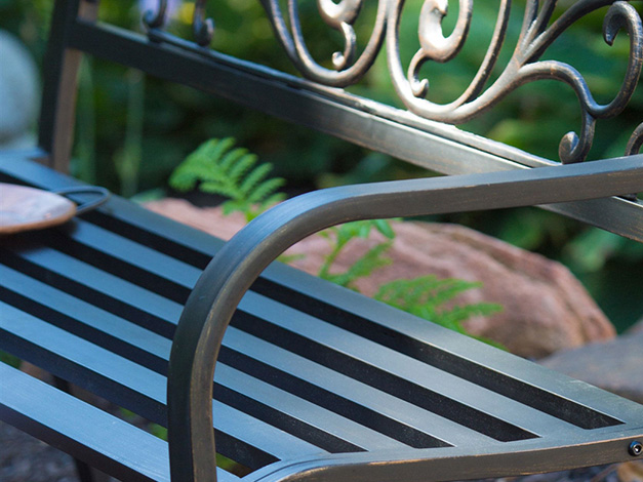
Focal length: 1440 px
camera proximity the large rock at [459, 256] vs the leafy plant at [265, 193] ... the leafy plant
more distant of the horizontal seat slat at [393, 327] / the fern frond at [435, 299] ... the fern frond
